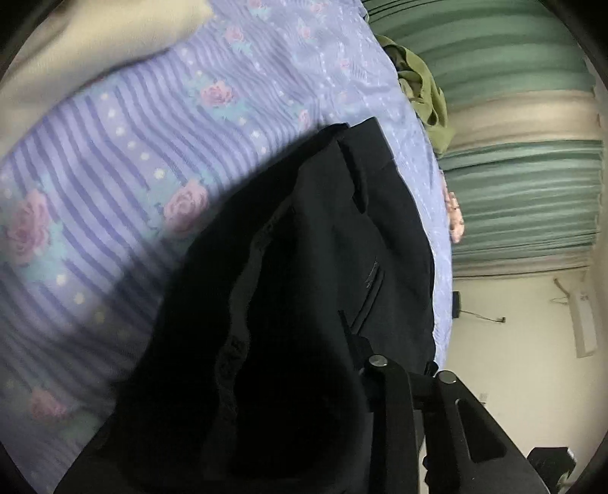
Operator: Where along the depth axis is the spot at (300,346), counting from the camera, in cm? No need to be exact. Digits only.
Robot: 7
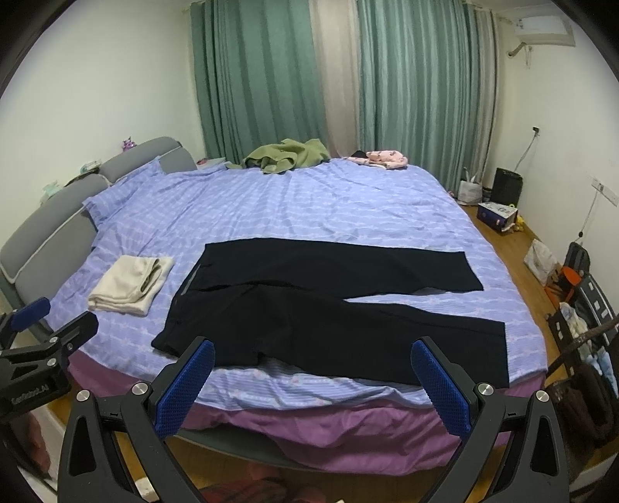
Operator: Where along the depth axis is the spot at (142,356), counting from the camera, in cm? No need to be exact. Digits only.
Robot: 46
